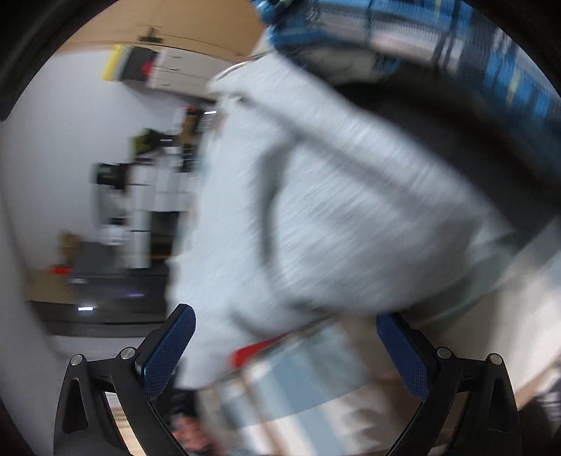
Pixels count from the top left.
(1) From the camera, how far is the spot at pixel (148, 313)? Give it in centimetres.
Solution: 204.0 centimetres.
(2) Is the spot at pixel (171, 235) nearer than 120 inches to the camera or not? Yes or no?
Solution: Yes.
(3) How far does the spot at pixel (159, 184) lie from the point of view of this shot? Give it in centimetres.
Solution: 125.6 centimetres.
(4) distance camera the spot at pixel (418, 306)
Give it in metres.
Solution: 0.092 metres.
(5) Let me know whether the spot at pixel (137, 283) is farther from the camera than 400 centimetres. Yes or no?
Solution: No.
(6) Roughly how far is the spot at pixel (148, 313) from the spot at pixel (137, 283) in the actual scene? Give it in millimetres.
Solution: 590 millimetres.
